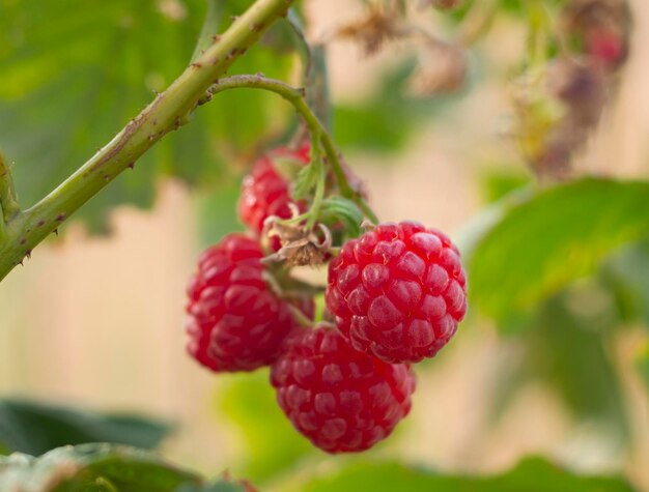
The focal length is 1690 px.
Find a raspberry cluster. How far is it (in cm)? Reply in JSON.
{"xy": [359, 297], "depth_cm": 21.3}
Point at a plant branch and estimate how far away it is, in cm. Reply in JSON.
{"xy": [308, 121], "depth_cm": 21.8}
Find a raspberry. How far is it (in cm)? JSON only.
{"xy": [339, 391], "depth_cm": 22.8}
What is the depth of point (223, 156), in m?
0.34
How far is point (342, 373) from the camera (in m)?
0.23
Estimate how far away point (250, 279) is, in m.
0.24
